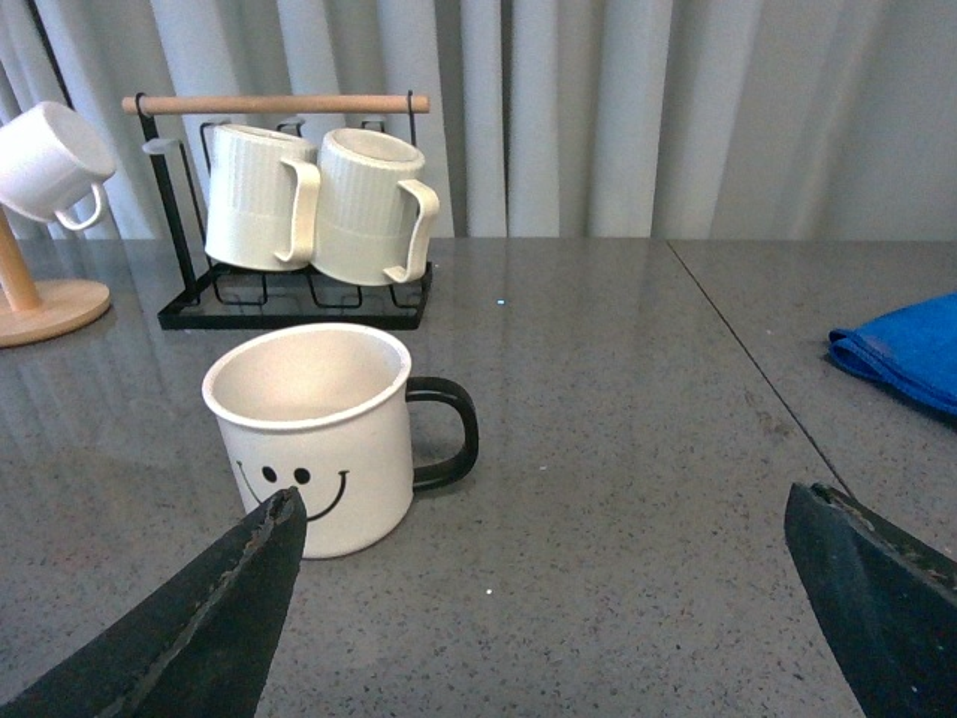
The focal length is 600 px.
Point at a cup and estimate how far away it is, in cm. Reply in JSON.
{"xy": [317, 436], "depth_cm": 24.8}
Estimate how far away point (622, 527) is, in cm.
30.9
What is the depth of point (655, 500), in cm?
32.6
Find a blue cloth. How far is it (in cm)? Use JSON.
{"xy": [909, 347], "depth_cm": 42.2}
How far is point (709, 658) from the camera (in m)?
0.244
